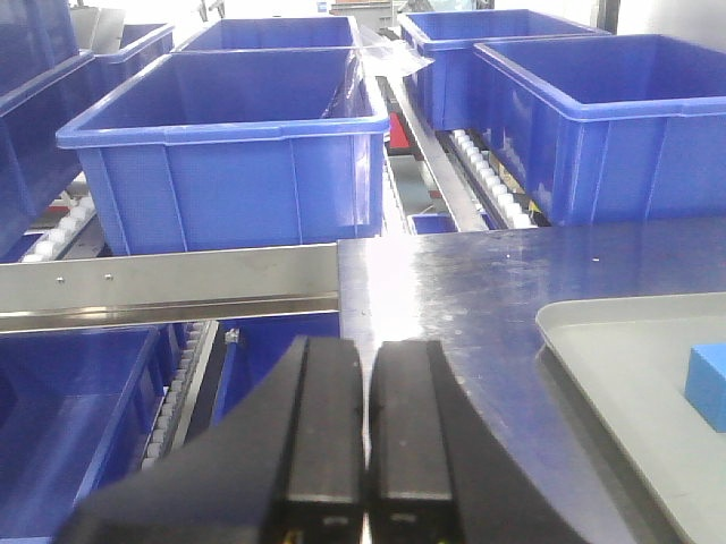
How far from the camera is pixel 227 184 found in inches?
24.47

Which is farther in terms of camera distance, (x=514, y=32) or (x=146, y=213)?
(x=514, y=32)

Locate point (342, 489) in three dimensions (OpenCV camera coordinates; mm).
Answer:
(-1, 32, 76)

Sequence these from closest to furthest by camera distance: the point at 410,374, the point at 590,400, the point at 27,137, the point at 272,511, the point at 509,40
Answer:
the point at 272,511 < the point at 410,374 < the point at 590,400 < the point at 27,137 < the point at 509,40

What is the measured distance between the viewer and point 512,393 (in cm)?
36.5

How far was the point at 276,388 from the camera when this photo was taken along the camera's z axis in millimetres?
101

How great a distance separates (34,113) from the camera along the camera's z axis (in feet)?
2.598

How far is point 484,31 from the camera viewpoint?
55.00 inches

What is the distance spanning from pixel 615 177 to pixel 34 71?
79.2 cm

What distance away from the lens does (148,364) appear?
3.853 feet

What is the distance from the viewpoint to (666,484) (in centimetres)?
28.3

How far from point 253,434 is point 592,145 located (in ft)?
2.029

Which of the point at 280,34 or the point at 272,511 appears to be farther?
the point at 280,34

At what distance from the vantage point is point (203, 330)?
152.9cm

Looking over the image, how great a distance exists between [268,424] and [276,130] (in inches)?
20.63

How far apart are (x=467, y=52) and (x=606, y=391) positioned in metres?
0.795

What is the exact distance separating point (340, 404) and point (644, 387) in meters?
0.321

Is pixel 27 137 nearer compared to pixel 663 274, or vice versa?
pixel 663 274

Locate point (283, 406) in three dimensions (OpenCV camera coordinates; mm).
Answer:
(-11, 26, 93)

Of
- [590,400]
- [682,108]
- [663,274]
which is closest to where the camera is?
[590,400]

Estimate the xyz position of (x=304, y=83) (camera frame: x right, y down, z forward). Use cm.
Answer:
(-8.3, -29.4, 99.6)

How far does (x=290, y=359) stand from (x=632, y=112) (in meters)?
0.594

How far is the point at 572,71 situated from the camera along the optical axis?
1.008m
